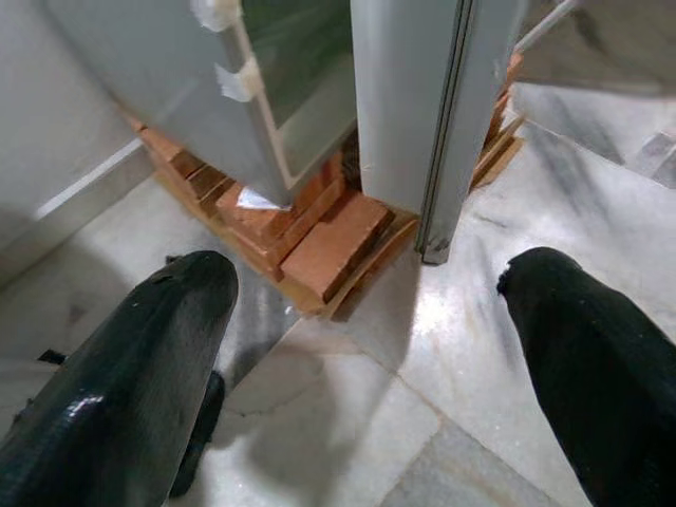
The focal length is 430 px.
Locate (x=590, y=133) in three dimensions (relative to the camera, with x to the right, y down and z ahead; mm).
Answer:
(549, -247, 922)

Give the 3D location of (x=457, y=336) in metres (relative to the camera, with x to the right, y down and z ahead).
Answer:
(0.211, 0.153, 0.746)

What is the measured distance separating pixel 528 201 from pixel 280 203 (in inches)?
20.52

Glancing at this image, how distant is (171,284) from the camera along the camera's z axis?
0.255ft

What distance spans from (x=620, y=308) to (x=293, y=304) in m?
0.741

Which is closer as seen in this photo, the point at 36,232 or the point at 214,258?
the point at 214,258

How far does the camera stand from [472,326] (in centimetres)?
75.2

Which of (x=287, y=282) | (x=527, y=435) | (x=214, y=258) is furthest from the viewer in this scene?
(x=287, y=282)

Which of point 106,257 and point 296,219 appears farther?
point 106,257

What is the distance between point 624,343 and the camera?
65mm

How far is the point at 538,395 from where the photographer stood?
89 millimetres

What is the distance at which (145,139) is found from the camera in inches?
30.63

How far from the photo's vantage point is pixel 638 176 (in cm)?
86.8

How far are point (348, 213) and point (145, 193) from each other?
46.1 cm

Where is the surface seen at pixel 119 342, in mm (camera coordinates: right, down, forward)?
(-32, 14, 64)

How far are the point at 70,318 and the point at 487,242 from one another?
819mm

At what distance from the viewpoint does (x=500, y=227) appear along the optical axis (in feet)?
2.737

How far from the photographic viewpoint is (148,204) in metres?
0.920

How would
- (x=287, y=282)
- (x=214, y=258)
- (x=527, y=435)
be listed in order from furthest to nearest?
(x=287, y=282), (x=527, y=435), (x=214, y=258)

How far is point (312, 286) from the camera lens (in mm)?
733

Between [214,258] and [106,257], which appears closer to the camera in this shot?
[214,258]

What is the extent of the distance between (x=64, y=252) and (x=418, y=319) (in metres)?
0.727

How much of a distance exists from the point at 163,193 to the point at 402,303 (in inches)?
22.12
